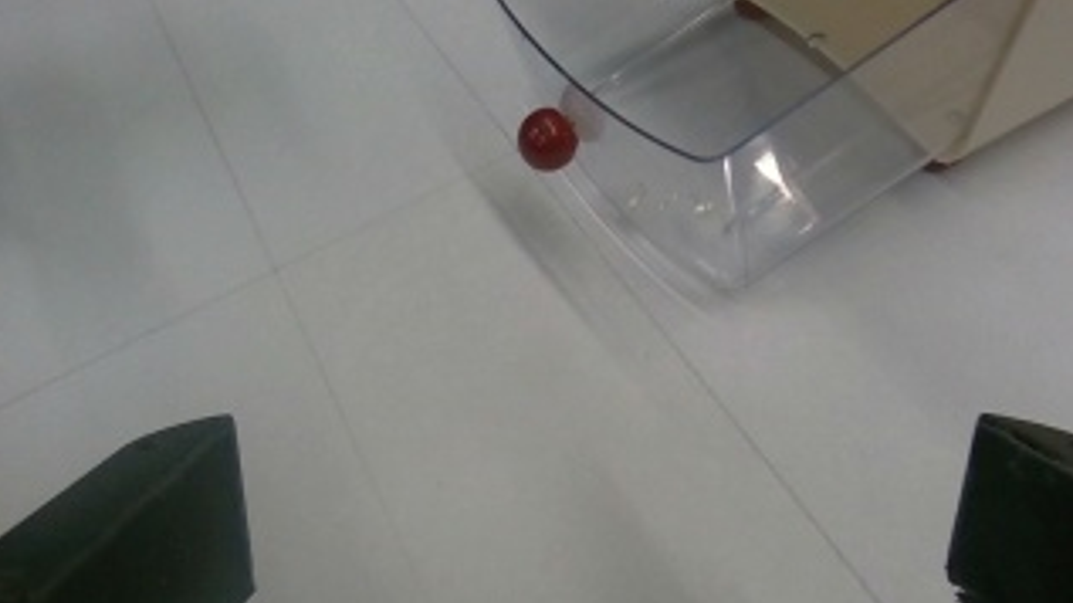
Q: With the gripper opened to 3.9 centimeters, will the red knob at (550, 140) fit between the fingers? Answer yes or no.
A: Yes
